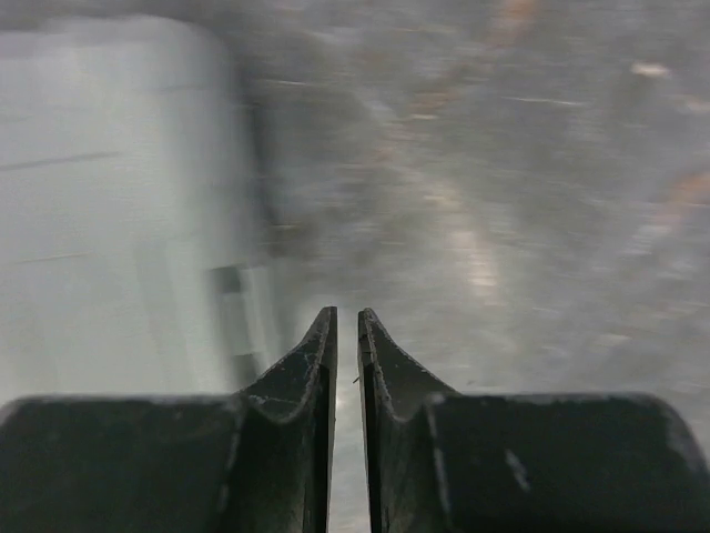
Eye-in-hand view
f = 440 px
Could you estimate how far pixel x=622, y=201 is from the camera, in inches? Maybe 6.8 inches.
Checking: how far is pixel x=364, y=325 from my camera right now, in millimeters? Looks like 128 millimeters.
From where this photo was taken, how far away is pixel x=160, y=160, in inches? Its depth is about 5.2 inches.
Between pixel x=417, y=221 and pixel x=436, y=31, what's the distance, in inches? It's about 2.8 inches.
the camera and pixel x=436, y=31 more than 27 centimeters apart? No
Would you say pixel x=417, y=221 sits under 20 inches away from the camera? Yes
